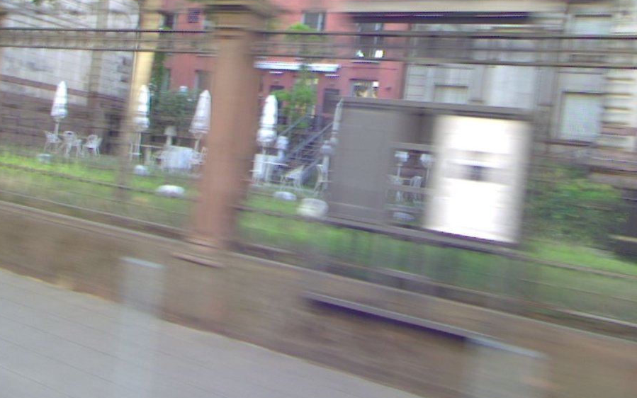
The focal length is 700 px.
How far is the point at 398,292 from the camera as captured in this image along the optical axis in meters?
4.62

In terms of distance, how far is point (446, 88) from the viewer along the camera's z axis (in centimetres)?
433

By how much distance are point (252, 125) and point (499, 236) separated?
7.32ft

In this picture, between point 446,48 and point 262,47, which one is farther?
point 262,47

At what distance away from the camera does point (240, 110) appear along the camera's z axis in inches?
212

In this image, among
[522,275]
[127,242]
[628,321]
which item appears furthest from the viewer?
[127,242]

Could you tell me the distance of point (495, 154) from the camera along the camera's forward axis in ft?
13.9

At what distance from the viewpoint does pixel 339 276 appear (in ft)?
15.9

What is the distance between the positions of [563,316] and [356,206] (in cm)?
147

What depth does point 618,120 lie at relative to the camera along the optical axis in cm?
1830

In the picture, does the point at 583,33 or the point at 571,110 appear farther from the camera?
the point at 571,110

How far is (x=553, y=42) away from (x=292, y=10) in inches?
77.5

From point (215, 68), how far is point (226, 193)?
0.93 metres

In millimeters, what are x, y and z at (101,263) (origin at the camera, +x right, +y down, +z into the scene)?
(-1845, 527, 5925)

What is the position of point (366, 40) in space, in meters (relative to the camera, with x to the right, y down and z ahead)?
(0.35, -1.12, 5.07)

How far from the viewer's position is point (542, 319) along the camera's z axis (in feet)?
14.0

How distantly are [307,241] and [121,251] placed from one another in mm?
1554

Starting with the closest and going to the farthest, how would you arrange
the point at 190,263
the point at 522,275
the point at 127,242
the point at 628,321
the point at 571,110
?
1. the point at 628,321
2. the point at 522,275
3. the point at 190,263
4. the point at 127,242
5. the point at 571,110

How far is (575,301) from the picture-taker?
13.8 feet

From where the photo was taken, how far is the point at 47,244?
6.26 metres

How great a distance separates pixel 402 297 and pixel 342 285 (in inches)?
17.3

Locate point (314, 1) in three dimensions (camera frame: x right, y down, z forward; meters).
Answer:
(-0.03, -1.40, 5.11)

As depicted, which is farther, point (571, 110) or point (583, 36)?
point (571, 110)
